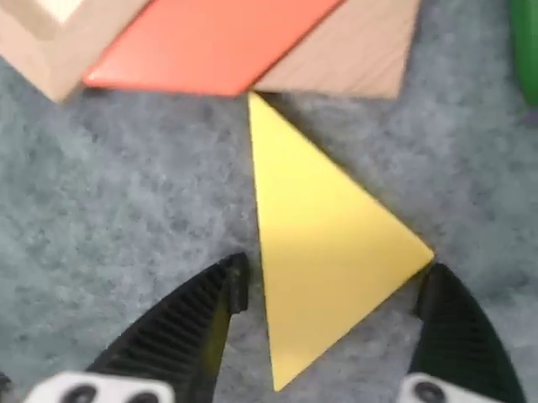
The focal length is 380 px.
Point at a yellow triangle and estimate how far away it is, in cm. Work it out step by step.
Position in the image: (339, 253)
Opposite edges: (261, 242), (408, 229)
Size in the image = √((408 − 261)² + (242 − 229)²) = 148 px
Physical size ≈ 4.2 cm
Distance from the camera = focal length × physical size ÷ size in the image = 380 × 4.2 ÷ 148 = 10.8 cm
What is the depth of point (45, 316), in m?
0.13
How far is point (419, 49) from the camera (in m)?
0.09
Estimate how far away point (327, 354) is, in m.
0.13
